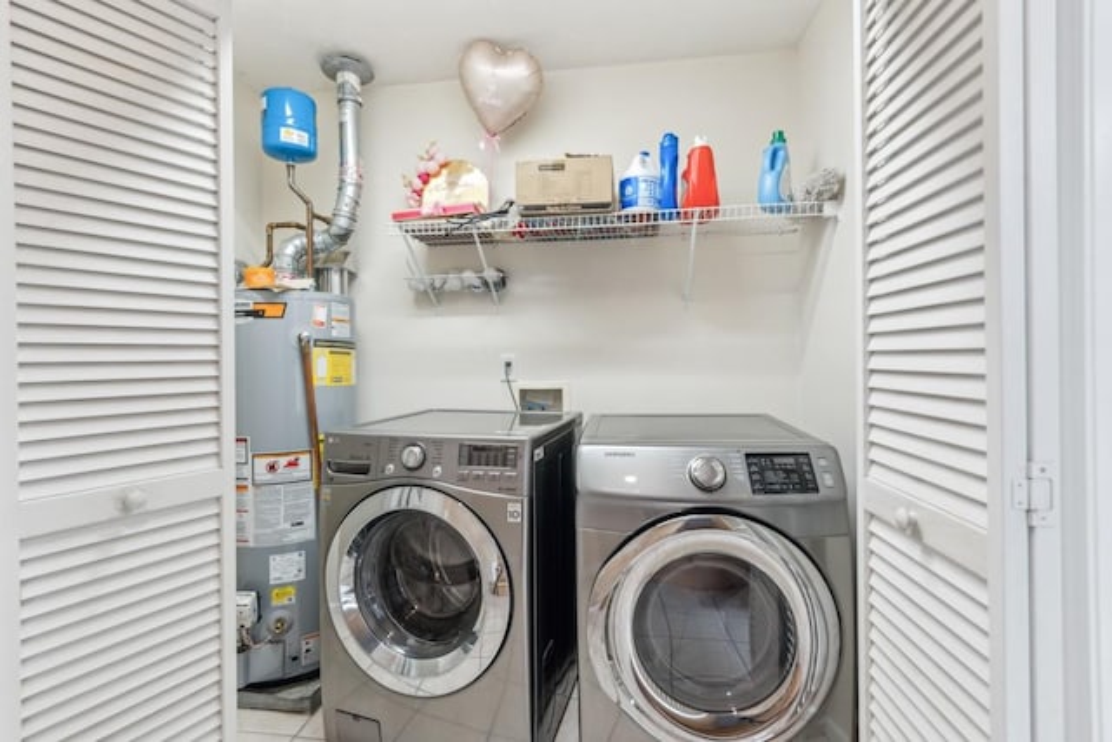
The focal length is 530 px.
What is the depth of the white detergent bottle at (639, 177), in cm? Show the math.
Edges: (642, 151), (642, 212)
Real span ≈ 22.9 cm
Apparent span = 212 − 151 = 61 px
Distance = focal length × real span / apparent span = 530 × 22.9 / 61 = 199.0 cm
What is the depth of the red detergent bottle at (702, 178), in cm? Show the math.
Edges: (700, 137), (700, 220)
Real span ≈ 31.2 cm
Apparent span = 220 − 137 = 83 px
Distance = focal length × real span / apparent span = 530 × 31.2 / 83 = 199.2 cm
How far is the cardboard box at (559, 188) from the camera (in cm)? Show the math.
Edges: (515, 185), (615, 182)
Real span ≈ 37.0 cm
Apparent span = √((615 − 515)² + (185 − 182)²) = 100 px
Distance = focal length × real span / apparent span = 530 × 37.0 / 100 = 196.1 cm
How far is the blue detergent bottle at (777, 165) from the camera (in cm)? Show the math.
Edges: (772, 131), (779, 213)
Real span ≈ 30.7 cm
Apparent span = √((779 − 772)² + (213 − 131)²) = 82 px
Distance = focal length × real span / apparent span = 530 × 30.7 / 82 = 198.4 cm
